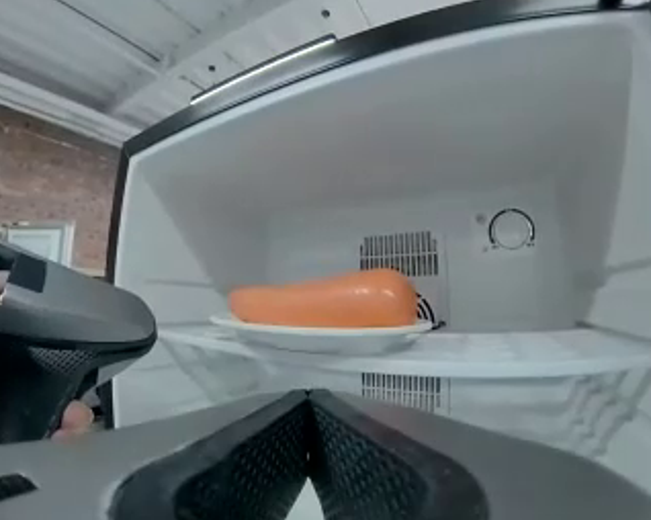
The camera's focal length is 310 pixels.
### how far away is the surface at x=187, y=246 from the camera in this shot
I need it in inches. Leave out the unit.
11.3

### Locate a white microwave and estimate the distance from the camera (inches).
Not visible.

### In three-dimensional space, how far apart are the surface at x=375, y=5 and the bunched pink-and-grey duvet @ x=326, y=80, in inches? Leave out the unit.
Not in view.

